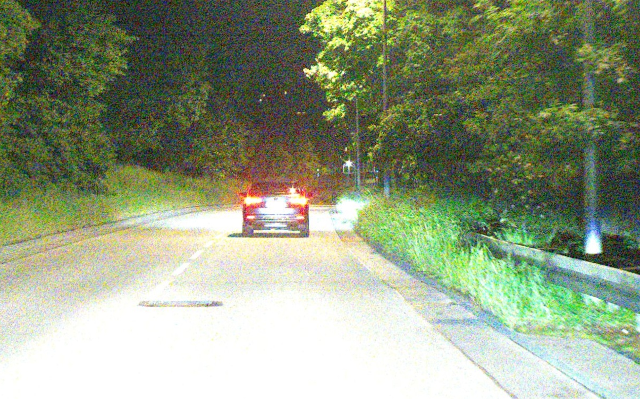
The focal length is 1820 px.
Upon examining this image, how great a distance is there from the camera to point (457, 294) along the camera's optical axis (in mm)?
22537

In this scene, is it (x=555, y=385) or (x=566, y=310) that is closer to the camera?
(x=555, y=385)

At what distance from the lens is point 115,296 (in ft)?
73.9

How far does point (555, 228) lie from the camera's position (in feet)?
73.3

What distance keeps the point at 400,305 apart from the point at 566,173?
3.14 m

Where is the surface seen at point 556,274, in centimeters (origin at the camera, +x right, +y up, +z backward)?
(228, -72, -1757)

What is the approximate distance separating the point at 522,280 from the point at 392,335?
6.91 ft

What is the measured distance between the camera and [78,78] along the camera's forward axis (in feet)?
169

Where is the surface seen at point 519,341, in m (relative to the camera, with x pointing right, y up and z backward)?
(1.79, -1.28, -16.43)

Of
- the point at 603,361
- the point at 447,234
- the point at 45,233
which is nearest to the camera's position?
the point at 603,361

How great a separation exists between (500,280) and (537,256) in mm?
1403

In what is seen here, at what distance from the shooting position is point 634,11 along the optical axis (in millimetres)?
16800

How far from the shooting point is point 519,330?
57.0ft

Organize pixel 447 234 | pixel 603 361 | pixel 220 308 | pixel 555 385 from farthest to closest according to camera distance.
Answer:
pixel 447 234 > pixel 220 308 > pixel 603 361 > pixel 555 385

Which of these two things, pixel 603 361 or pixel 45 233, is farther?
pixel 45 233

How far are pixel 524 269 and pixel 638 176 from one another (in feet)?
6.26

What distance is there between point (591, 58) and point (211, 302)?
6.37 meters

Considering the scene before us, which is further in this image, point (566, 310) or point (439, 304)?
point (439, 304)

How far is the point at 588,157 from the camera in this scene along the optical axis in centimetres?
1860

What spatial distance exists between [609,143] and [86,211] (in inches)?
1288

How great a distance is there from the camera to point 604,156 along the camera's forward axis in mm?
17291

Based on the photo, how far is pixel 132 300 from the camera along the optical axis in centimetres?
2157

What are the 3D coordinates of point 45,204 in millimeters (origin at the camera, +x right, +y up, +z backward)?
(-6527, -117, -43242)
